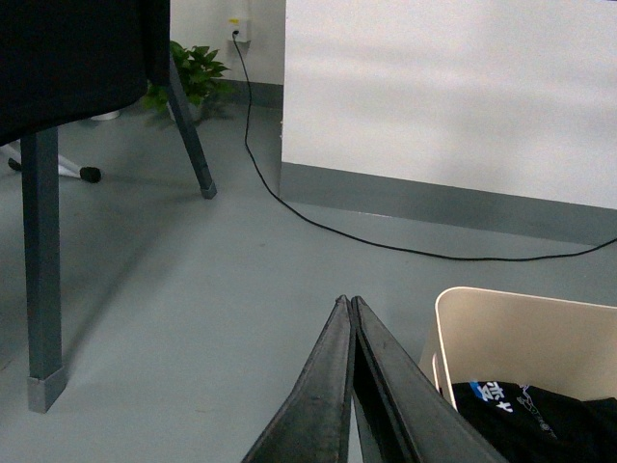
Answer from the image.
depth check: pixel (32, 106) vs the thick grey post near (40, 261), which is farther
The thick grey post near (40, 261).
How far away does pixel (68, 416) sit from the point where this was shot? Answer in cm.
About 59.5 cm.
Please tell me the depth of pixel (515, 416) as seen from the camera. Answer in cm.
About 55.3 cm.
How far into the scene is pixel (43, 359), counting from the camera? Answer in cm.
About 59.0 cm.
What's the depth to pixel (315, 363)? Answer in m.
About 0.073 m.
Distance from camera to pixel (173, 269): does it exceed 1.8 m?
No.
